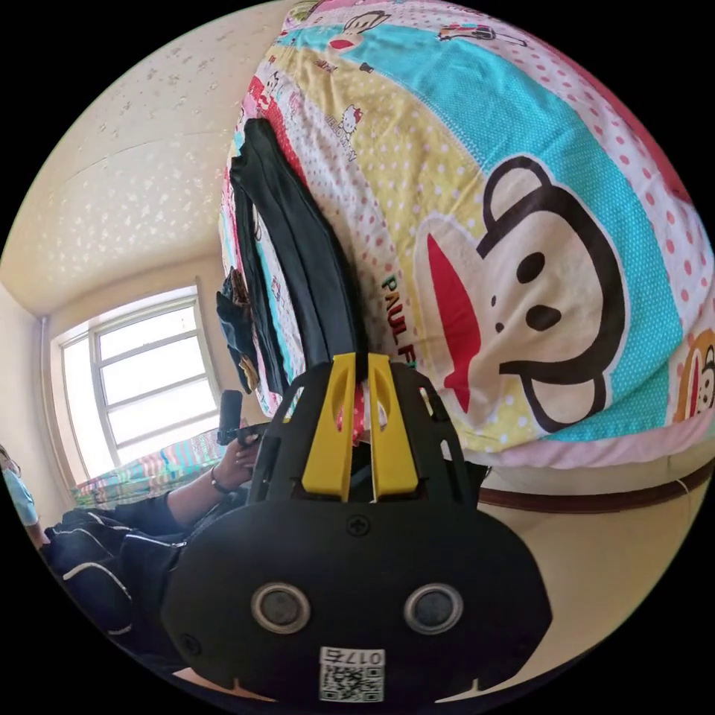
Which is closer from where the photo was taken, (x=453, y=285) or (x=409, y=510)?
(x=409, y=510)

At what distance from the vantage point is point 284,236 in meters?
0.322

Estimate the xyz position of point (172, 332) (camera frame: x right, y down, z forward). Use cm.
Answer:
(-162.1, -28.7, 138.1)

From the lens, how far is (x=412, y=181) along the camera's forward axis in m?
0.126

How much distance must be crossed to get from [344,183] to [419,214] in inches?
4.45

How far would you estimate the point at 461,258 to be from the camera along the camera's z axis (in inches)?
4.83

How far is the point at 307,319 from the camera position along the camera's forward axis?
331 millimetres

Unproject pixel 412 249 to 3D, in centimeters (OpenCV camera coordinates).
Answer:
(4.5, -9.4, 15.2)

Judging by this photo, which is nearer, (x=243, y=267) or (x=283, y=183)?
(x=283, y=183)

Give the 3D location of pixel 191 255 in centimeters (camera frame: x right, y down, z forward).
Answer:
(-141.4, -93.8, 128.9)

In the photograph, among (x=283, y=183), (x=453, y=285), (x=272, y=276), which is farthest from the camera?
(x=272, y=276)

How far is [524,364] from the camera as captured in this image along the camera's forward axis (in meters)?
0.103

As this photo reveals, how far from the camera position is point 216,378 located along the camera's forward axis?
136.5cm

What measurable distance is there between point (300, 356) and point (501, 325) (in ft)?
1.204

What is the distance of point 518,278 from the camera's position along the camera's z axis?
0.092m

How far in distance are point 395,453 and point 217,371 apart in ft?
5.536

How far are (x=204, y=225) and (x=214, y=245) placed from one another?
26.2 centimetres

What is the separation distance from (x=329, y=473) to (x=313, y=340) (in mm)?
288

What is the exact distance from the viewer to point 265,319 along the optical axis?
53.4 cm

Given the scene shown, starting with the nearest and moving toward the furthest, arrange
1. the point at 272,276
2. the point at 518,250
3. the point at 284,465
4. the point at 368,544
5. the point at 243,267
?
the point at 368,544 → the point at 284,465 → the point at 518,250 → the point at 272,276 → the point at 243,267

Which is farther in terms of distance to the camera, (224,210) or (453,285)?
(224,210)

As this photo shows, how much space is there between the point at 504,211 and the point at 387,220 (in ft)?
0.342

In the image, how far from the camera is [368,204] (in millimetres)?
171
